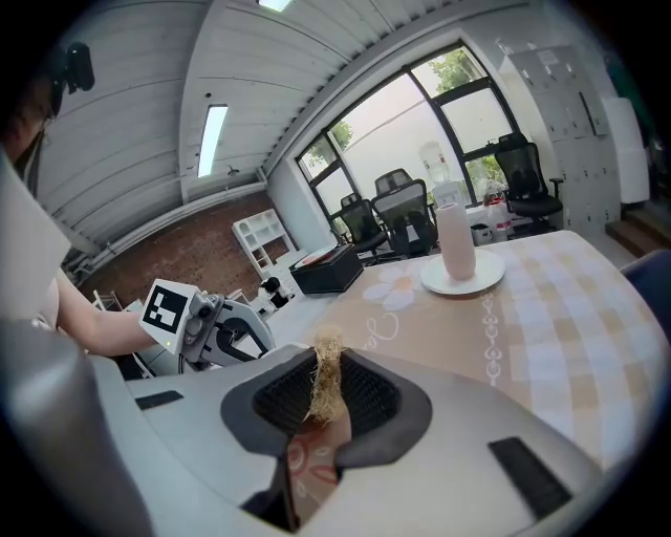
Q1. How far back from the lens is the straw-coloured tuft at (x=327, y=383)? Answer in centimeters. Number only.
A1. 9.8

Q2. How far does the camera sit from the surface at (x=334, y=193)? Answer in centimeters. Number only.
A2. 292.3

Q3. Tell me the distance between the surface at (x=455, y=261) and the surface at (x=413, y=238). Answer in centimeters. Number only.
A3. 135.7

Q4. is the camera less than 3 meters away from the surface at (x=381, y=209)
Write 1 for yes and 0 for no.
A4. 1

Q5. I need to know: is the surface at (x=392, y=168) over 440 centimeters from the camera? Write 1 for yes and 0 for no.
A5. 0

